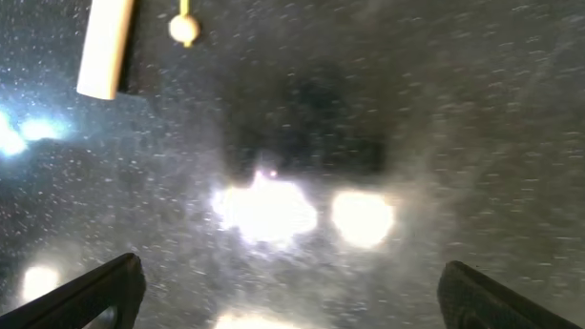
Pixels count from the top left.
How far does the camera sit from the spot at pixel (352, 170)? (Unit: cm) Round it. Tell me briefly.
Close to 16 centimeters.
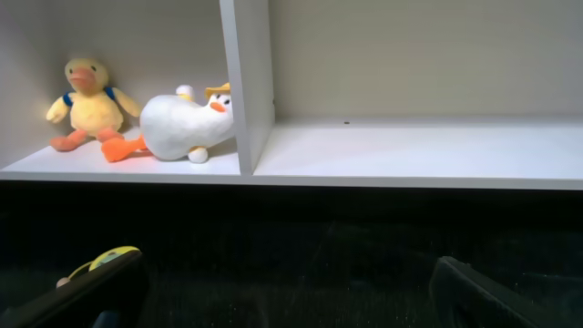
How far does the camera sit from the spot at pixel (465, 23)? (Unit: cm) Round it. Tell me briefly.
Close to 40 centimeters.
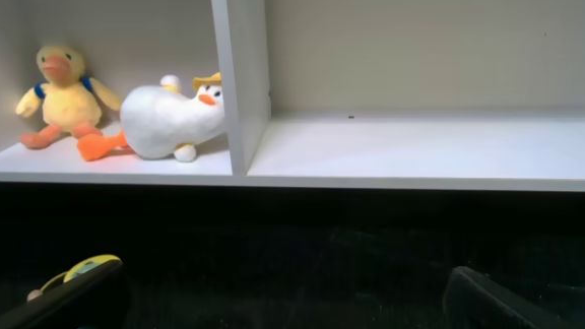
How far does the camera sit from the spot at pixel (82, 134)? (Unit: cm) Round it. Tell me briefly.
Close to 38 centimeters.
